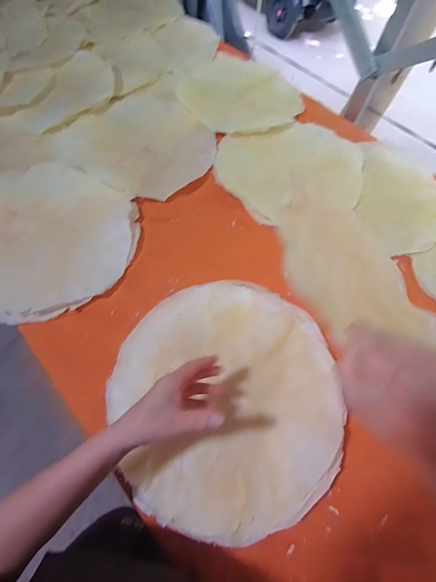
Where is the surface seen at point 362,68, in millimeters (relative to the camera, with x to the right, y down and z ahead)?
(373, -571, 755)

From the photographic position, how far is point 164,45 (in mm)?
969

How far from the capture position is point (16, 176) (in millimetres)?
687

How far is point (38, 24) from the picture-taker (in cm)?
97.1

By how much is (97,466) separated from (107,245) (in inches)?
16.17

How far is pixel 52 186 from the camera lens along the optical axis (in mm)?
659

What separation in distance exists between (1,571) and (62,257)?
46.3 cm

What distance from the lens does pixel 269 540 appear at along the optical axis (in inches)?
16.48

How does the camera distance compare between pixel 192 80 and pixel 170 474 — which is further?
pixel 192 80

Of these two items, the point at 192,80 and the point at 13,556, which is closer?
the point at 13,556

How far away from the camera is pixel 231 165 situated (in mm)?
724

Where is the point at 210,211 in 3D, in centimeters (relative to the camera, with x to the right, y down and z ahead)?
(-1.8, -18.3, 68.0)

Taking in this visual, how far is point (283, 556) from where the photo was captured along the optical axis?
410 millimetres

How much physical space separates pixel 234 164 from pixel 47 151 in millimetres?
465

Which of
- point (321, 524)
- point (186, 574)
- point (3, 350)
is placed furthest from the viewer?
point (3, 350)

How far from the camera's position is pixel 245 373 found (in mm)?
509

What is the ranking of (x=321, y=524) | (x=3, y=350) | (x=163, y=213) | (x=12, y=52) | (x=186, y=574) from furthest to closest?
(x=3, y=350) > (x=12, y=52) > (x=163, y=213) > (x=321, y=524) > (x=186, y=574)

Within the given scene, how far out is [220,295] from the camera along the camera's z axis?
0.552 metres

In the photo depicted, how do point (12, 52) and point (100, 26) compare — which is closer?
point (12, 52)

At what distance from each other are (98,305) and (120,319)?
0.168ft

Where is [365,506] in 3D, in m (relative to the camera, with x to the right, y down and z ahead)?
(0.222, 0.324, 0.442)

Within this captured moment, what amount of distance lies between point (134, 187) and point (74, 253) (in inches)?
8.17

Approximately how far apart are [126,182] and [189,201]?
149mm
